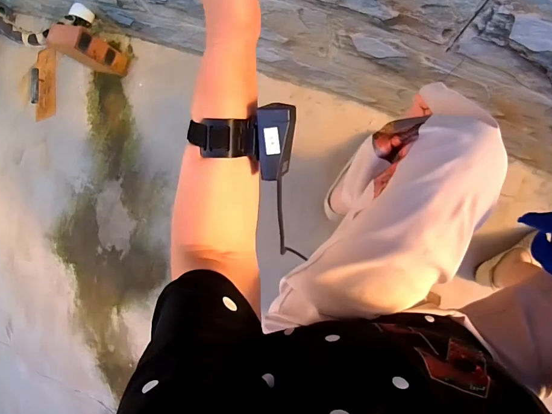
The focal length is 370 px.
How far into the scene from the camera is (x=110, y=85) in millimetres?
927

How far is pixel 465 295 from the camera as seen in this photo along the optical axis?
792 mm

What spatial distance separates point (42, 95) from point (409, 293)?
1.142 meters

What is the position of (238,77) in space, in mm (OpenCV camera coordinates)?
(-37, -116, 325)

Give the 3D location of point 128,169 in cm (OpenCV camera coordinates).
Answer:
(-39.6, -9.0, 93.4)

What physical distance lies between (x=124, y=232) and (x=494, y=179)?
874 millimetres

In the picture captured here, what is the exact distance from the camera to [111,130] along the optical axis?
0.929 meters

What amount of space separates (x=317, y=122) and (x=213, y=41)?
56.1 centimetres

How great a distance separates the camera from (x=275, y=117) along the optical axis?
1.083 feet

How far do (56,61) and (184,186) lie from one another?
0.949 m

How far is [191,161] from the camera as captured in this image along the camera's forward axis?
1.123 feet

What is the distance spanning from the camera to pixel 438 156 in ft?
1.270

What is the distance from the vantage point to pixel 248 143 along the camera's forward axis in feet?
1.124

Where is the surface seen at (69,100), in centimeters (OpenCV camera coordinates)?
(-62.3, -28.5, 94.1)

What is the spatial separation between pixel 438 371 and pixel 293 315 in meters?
0.226

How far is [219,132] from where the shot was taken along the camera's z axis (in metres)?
0.329

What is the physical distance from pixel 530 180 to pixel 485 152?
55.4 centimetres

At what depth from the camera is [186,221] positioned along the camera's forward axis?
1.145 ft
